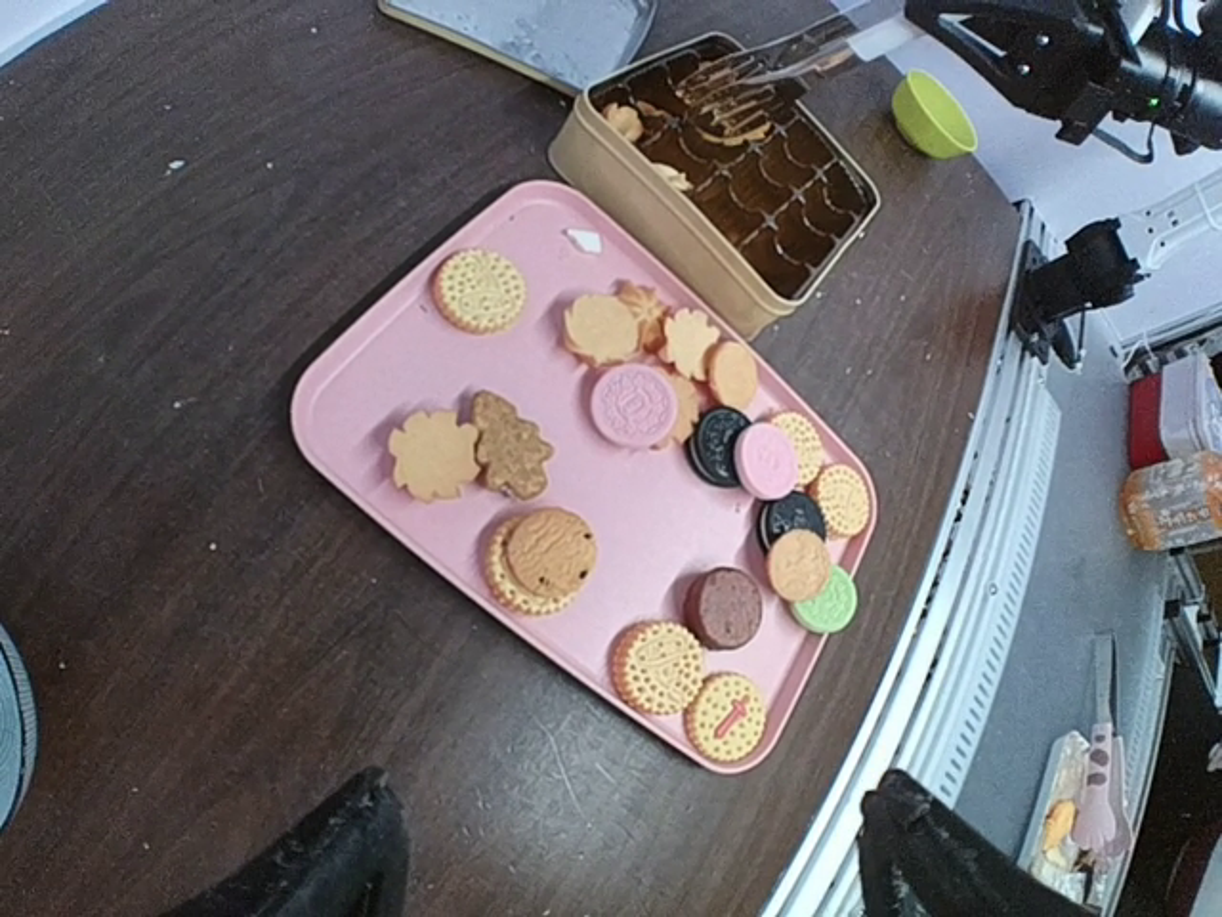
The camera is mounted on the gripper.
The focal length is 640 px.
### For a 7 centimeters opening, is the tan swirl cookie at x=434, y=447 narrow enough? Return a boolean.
true

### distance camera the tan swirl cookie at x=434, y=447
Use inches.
roughly 11.1 inches

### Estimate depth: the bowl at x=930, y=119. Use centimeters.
roughly 54.1 centimeters

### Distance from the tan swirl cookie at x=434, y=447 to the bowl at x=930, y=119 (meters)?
roughly 0.593 meters

